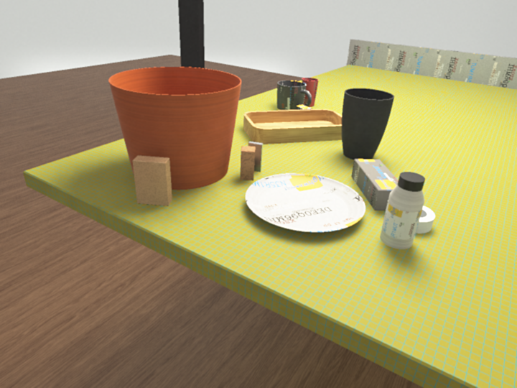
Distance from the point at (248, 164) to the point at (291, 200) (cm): 10 cm
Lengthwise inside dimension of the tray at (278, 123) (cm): 22 cm
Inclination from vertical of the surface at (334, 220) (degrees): 90 degrees
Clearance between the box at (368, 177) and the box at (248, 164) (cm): 17 cm
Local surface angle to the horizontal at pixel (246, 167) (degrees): 90 degrees
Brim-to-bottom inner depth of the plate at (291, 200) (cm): 1 cm
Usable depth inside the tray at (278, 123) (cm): 3 cm
